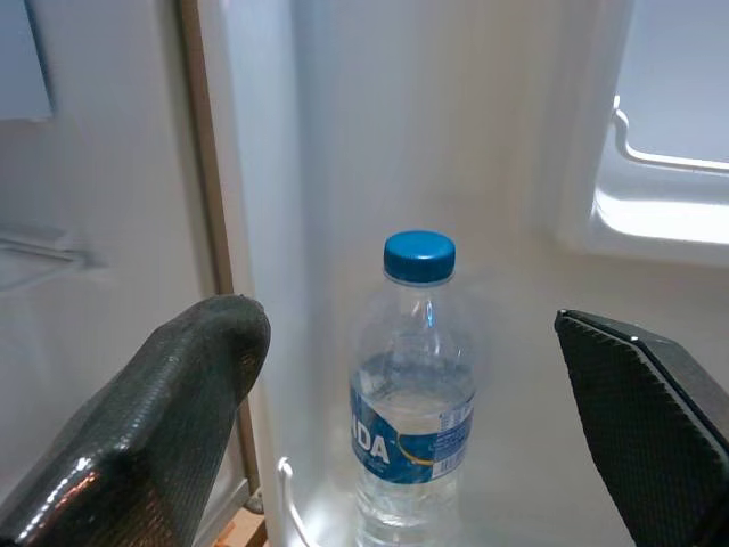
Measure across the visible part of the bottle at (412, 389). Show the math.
Physical span ≈ 5.8 cm
Edges: (350, 389), (474, 389)
Apparent span = 474 - 350 = 124 px
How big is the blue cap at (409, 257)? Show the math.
Physical span ≈ 2.8 cm
Edges: (384, 257), (453, 257)
Apparent span = 453 - 384 = 69 px
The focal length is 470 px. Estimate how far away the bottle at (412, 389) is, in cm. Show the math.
Distance = focal length · physical span / apparent span = 470 · 5.8 / 124 = 22.0 cm
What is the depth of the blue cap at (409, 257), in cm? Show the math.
Distance = focal length · physical span / apparent span = 470 · 2.8 / 69 = 19.1 cm
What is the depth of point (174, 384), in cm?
6.5
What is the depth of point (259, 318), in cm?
9.4
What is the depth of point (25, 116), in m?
0.28
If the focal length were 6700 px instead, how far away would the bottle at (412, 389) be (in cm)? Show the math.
Distance = focal length · physical span / apparent span = 6700 · 5.8 / 124 = 313.4 cm
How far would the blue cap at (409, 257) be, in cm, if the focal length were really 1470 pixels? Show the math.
Distance = focal length · physical span / apparent span = 1470 · 2.8 / 69 = 59.7 cm
